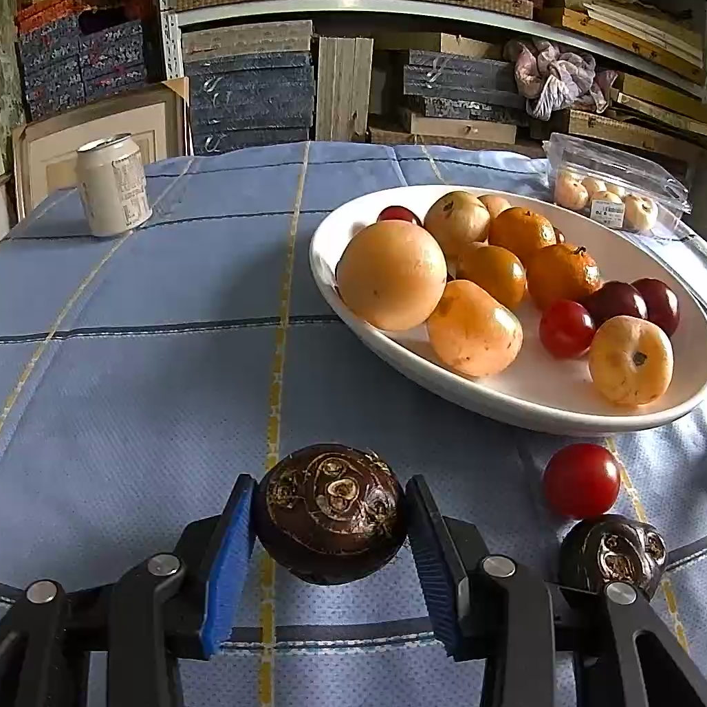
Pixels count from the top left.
Q: Seen from the camera, which direction should I sweep my arm to get from the red tomato near [580, 482] over to the dark brown round fruit near [329, 513]: right or left?
A) right
B) left
A: B
Q: If we want the dark brown chestnut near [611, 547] and the dark brown round fruit near [329, 513] less likely to touch, which way should the dark brown chestnut be nudged sideways in the picture, right or left?
A) right
B) left
A: A
